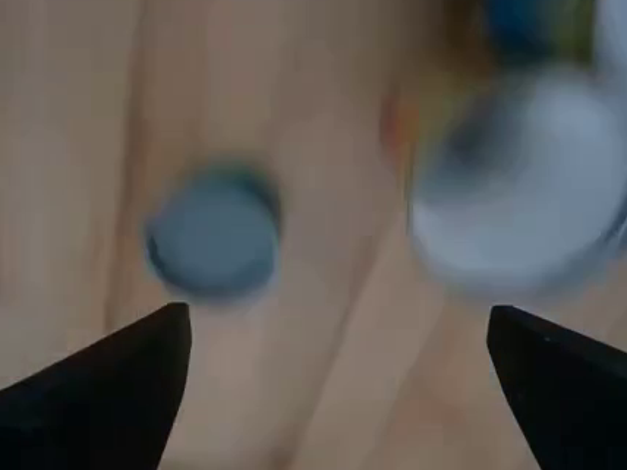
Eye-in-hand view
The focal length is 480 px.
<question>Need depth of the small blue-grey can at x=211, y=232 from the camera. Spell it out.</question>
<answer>twenty-two centimetres</answer>
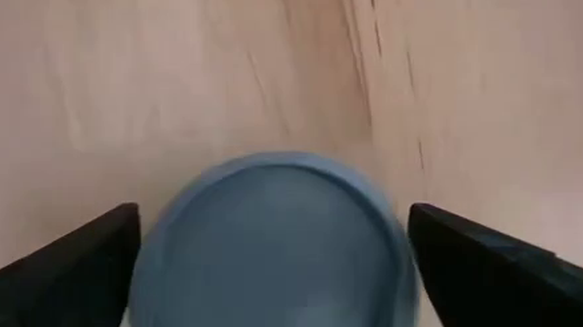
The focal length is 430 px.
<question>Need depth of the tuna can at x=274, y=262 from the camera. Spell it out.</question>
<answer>ten centimetres</answer>
